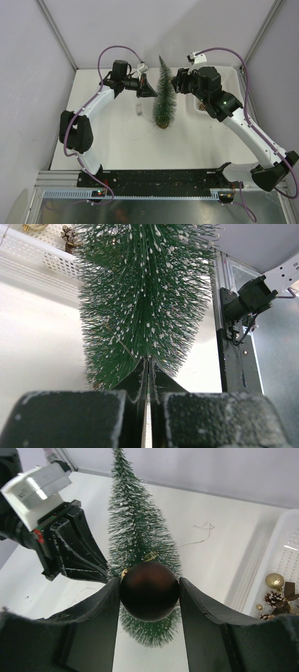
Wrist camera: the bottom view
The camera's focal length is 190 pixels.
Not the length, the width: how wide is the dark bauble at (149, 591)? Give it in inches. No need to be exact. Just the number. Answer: 2
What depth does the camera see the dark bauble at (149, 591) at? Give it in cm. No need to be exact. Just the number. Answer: 13
